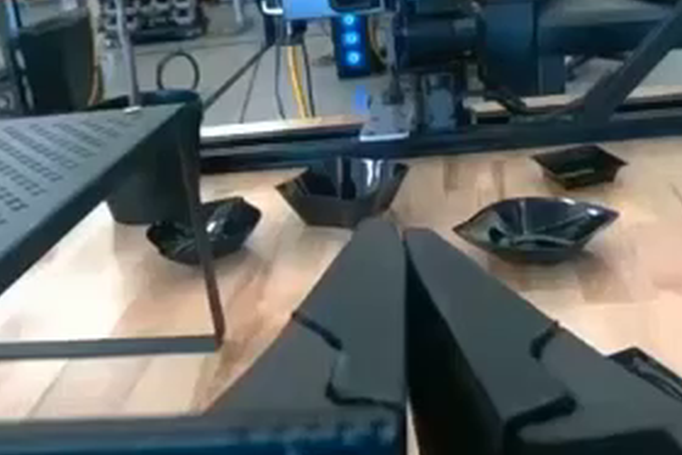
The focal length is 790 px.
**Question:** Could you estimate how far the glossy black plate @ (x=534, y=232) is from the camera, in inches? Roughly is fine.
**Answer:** 25 in.

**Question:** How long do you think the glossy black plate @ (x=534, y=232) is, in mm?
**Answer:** 113 mm.

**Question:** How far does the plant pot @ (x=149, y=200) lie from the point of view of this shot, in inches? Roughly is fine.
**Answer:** 29 in.

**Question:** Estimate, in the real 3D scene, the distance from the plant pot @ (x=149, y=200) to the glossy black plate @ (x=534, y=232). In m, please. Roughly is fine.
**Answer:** 0.35 m.

